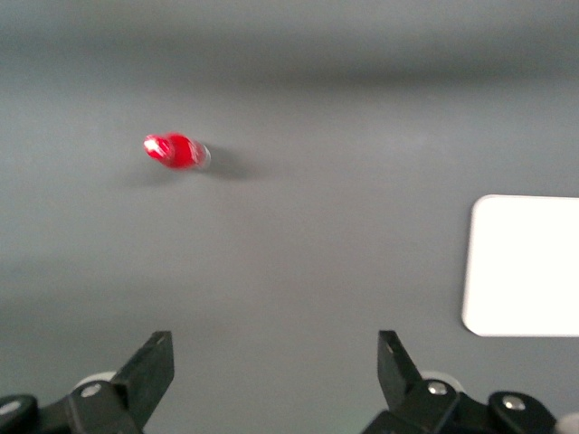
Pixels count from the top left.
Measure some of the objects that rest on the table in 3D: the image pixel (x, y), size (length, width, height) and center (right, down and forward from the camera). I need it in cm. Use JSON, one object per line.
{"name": "red bottle", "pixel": [174, 150], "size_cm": [5.1, 4.9, 16.7], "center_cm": [-15.4, -9.4, 51.8]}

